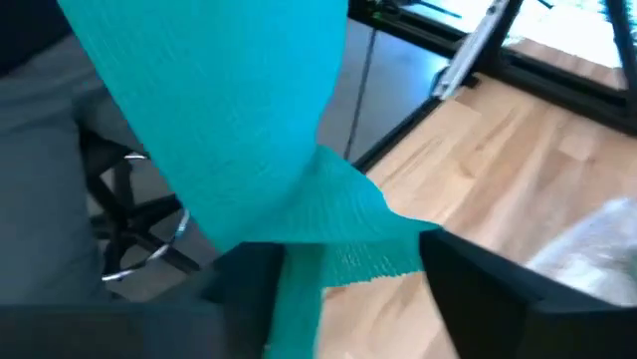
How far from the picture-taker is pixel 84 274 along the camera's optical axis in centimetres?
47.6

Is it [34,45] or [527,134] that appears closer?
[527,134]

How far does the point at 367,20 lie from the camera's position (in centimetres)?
59.5

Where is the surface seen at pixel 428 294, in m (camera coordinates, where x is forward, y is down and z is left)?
(0.273, 0.097, -0.089)

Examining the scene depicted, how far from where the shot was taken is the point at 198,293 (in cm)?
6.1

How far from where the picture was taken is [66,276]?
0.45 metres

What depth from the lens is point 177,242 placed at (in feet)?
3.61

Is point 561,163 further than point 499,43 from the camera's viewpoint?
No

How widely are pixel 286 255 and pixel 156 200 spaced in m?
1.11

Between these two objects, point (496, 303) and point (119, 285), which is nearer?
point (496, 303)

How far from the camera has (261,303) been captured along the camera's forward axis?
0.08 metres

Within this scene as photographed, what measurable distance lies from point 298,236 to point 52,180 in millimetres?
552

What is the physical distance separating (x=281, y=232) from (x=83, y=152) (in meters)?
0.68

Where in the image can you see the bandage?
[249, 130]

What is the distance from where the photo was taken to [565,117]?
44.1cm

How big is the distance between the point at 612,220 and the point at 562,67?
312 mm

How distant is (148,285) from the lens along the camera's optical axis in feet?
3.26

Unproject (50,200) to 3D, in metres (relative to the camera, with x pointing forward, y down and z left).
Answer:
(0.466, 0.030, 0.402)
